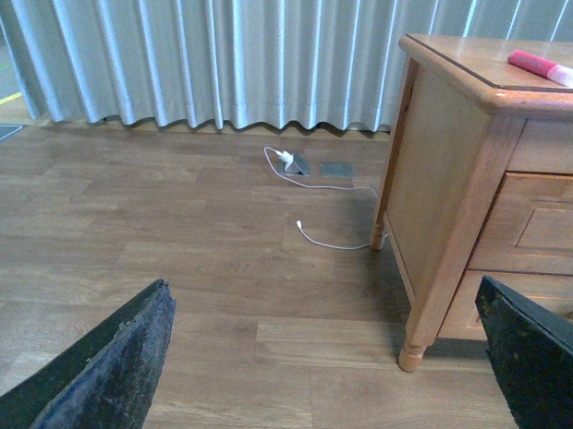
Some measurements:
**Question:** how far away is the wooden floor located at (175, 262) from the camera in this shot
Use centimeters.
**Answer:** 93.3 cm

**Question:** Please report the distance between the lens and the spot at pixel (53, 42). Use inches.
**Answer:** 57.8 in

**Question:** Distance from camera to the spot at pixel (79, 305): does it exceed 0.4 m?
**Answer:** Yes

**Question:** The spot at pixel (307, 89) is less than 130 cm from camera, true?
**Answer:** No

